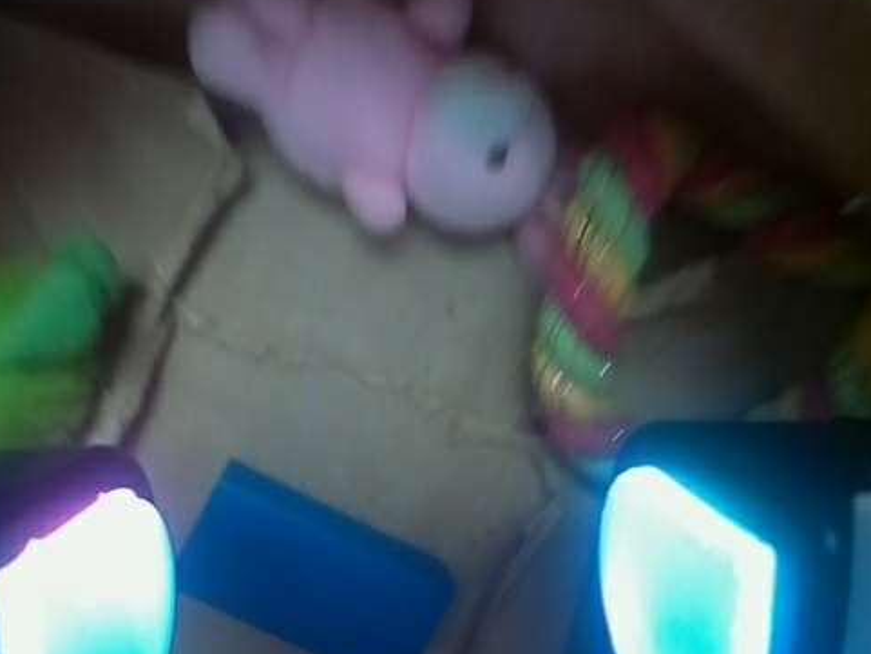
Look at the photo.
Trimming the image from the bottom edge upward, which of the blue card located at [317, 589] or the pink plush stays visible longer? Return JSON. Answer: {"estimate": "the pink plush"}
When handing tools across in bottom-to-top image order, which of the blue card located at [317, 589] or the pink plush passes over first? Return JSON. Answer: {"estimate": "the blue card"}
